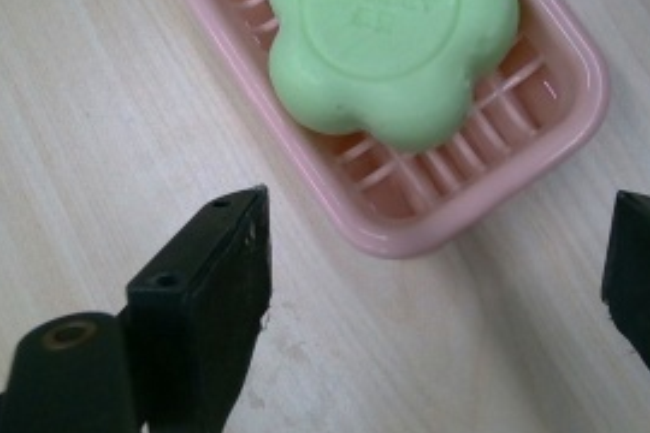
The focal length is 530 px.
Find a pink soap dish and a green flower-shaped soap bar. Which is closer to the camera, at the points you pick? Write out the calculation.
Pink soap dish: at (400, 200), depth ≈ 15.9 cm
Green flower-shaped soap bar: at (396, 3), depth ≈ 12.3 cm
Compare the depths: 12.3 < 15.9
Answer: green flower-shaped soap bar
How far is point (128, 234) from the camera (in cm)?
18.2
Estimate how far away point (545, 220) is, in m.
0.165
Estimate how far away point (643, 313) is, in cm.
8.6
